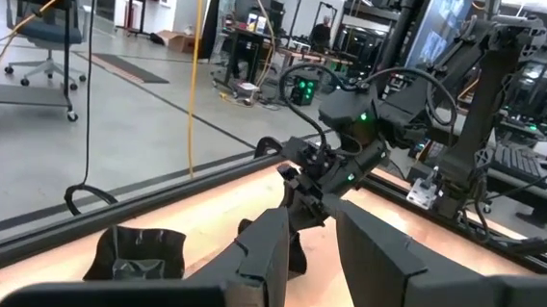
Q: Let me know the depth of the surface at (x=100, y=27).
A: 631.4 centimeters
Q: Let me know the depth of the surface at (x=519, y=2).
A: 407.2 centimeters
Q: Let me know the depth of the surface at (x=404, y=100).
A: 44.6 centimeters
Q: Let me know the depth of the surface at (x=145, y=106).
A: 333.9 centimeters
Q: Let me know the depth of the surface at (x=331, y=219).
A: 55.9 centimeters
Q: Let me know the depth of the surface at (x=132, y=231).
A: 35.7 centimeters
